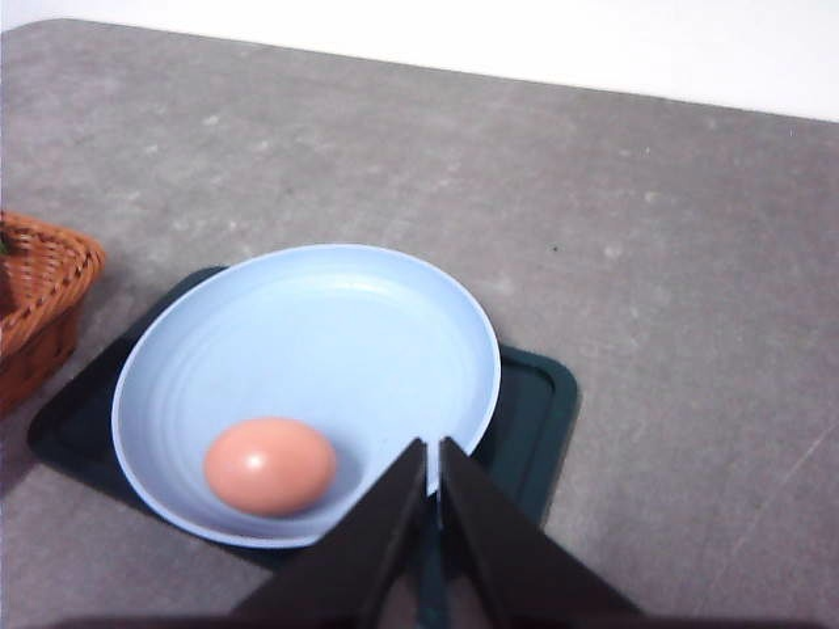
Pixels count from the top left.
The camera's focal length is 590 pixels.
> How wide does the egg measure?
A. 57 millimetres
B. 27 millimetres
C. 19 millimetres
D. 39 millimetres
A. 57 millimetres
> checking depth order, the black tray or the egg nearer the camera?
A. the egg
B. the black tray
A. the egg
